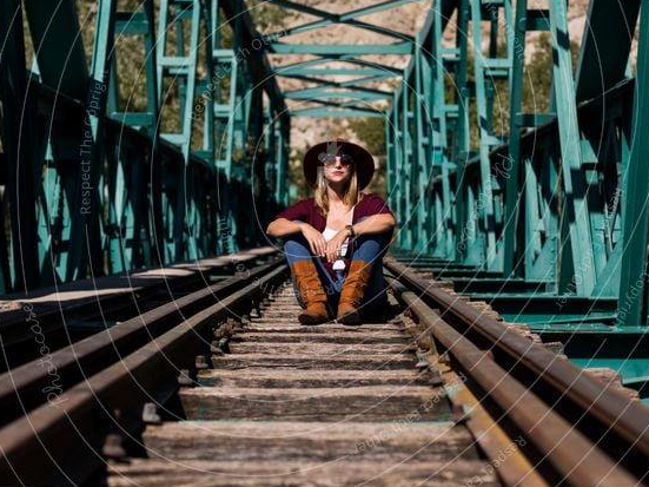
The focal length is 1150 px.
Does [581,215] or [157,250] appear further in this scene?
[157,250]

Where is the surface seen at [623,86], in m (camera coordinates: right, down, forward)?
(2.13, -1.12, 8.16)

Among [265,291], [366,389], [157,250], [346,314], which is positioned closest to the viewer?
[366,389]

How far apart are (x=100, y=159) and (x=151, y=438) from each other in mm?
7414

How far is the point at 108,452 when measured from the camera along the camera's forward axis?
3.05 metres

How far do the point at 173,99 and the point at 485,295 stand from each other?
38.0 meters

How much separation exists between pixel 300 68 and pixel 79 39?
28.8 meters

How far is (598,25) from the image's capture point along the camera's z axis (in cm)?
933

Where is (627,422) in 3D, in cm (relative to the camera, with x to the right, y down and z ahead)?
(69, 41, 263)

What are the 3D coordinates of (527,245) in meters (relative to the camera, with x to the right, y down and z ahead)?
(2.04, 0.02, 11.60)

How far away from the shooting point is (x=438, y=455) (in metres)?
3.17

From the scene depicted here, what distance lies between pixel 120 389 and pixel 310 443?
2.38ft

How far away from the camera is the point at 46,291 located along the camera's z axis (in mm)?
7999

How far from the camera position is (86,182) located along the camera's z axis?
1001 cm

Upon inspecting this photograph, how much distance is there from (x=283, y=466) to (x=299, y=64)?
33682 millimetres

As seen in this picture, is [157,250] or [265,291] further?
[157,250]

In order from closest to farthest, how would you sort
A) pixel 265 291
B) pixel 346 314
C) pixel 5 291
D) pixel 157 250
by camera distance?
1. pixel 346 314
2. pixel 5 291
3. pixel 265 291
4. pixel 157 250

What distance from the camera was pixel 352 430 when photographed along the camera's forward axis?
11.0 ft

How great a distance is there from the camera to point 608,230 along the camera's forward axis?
8.96m

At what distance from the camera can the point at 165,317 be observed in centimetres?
579

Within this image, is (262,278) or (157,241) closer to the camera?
(262,278)

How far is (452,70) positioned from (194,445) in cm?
2809

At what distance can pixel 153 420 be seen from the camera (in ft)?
11.2
